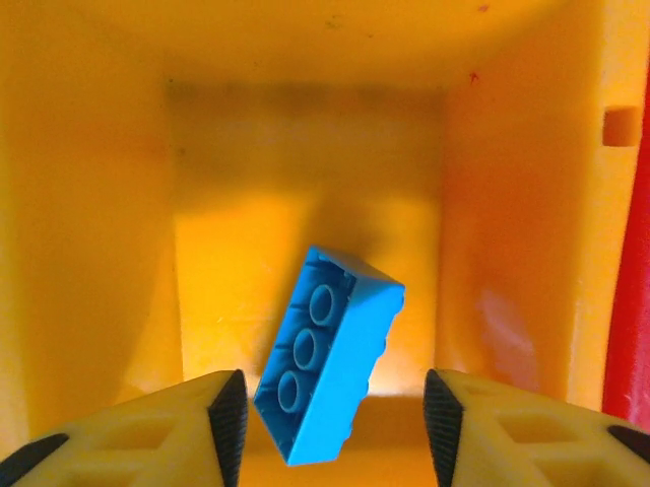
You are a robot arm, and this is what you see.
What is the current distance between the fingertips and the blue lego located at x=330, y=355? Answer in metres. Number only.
0.020
